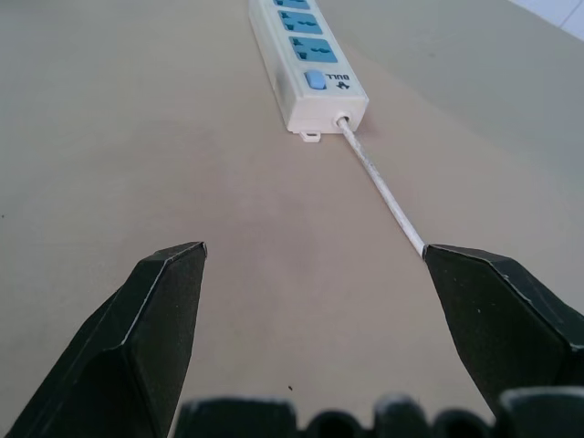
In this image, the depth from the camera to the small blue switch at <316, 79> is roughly 26.1 cm.
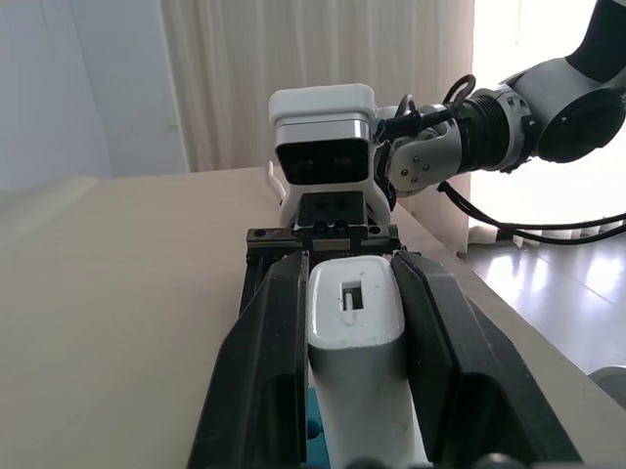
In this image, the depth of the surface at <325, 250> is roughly 19.1 cm.
